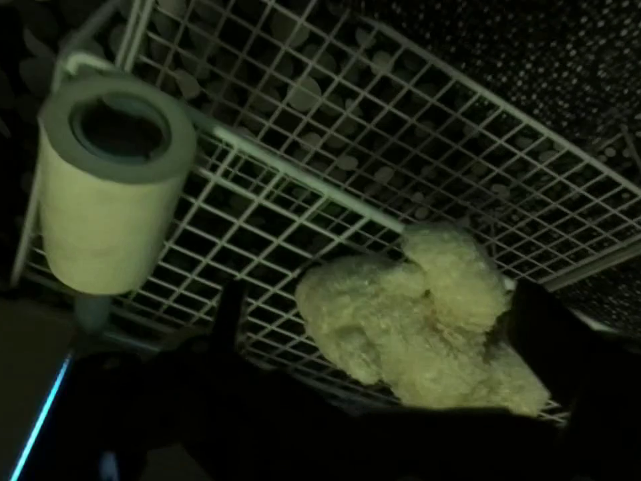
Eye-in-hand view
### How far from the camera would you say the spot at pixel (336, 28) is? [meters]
approximately 0.395 meters

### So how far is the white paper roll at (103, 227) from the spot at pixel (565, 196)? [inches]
approximately 18.5 inches

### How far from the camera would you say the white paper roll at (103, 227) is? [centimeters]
approximately 21.8 centimeters

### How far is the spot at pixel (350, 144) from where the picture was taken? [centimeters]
approximately 49.0 centimeters

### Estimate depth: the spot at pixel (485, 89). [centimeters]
approximately 43.2 centimeters

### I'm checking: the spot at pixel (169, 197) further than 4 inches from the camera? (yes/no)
yes

